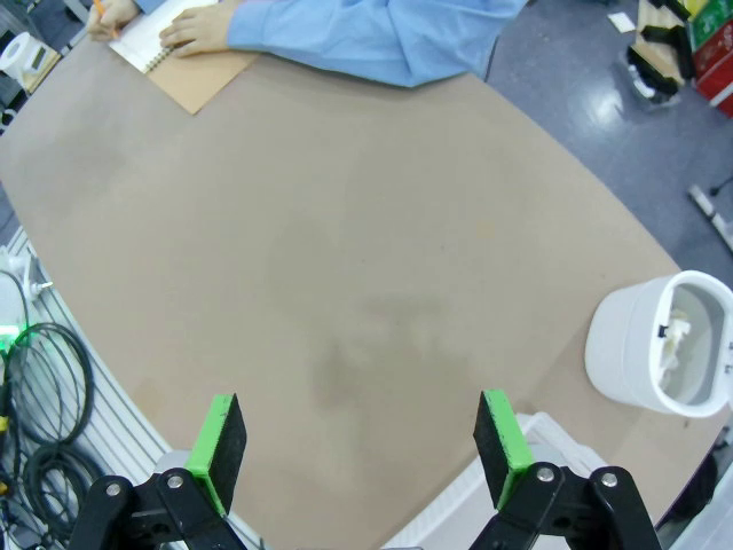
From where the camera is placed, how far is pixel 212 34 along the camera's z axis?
1.566 feet

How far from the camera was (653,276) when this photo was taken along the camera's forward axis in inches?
17.12

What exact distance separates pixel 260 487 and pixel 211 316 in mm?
205

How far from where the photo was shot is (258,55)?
1.647 feet

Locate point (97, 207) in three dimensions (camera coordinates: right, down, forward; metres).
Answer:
(-0.373, -0.107, 0.486)

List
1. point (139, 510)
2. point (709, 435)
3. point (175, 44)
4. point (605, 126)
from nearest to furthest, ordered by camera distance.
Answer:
point (139, 510), point (709, 435), point (175, 44), point (605, 126)

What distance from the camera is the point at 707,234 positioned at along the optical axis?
1306 mm

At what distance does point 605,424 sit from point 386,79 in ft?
1.596

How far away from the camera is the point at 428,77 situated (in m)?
0.461

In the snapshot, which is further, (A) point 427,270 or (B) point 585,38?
(B) point 585,38

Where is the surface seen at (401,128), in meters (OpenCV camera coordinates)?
(0.041, -0.187, 0.476)

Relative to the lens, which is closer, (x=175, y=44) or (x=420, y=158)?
(x=420, y=158)

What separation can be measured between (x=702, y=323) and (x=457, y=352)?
0.942 feet

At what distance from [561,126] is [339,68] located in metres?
1.261

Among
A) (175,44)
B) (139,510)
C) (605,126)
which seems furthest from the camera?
(605,126)

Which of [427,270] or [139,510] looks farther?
[427,270]

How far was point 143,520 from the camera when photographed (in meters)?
0.081

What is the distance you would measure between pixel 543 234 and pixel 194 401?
1.473ft

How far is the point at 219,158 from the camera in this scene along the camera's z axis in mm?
483

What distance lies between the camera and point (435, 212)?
459 millimetres

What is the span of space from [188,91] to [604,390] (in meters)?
0.649

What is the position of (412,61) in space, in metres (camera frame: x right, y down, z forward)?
(0.053, -0.261, 0.437)

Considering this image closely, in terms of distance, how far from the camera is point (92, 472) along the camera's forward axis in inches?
21.95
